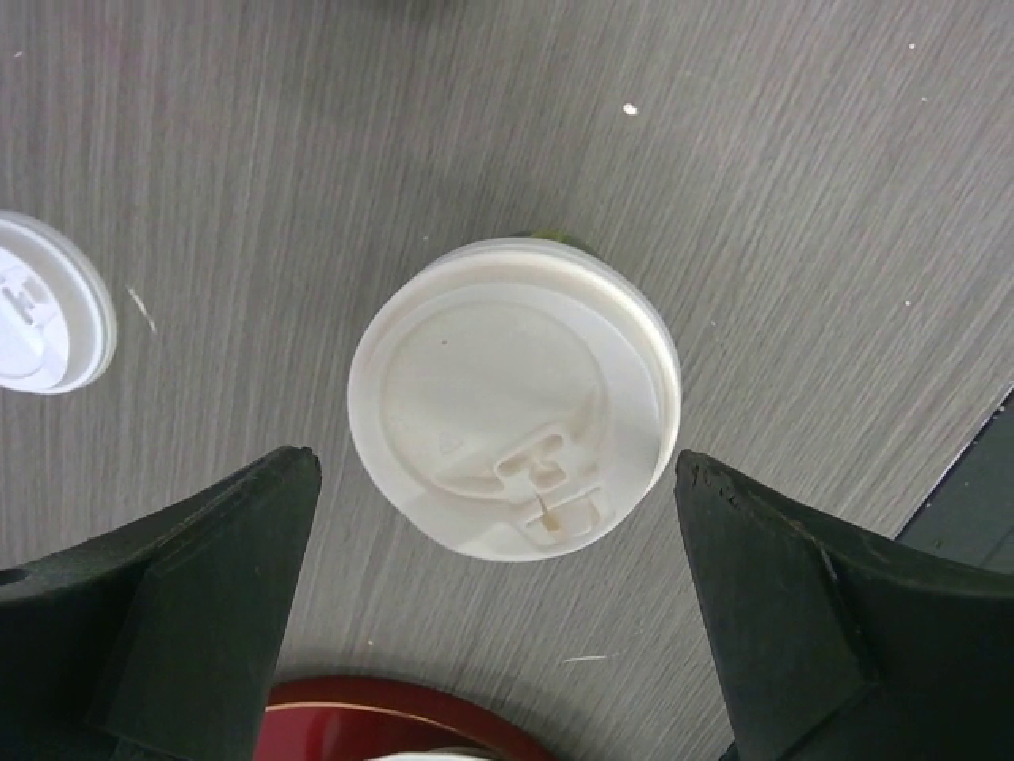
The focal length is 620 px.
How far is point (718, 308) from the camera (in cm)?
25.8
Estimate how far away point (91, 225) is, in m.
0.28
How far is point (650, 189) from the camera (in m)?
0.24
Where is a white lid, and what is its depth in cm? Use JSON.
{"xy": [57, 317], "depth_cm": 28.0}
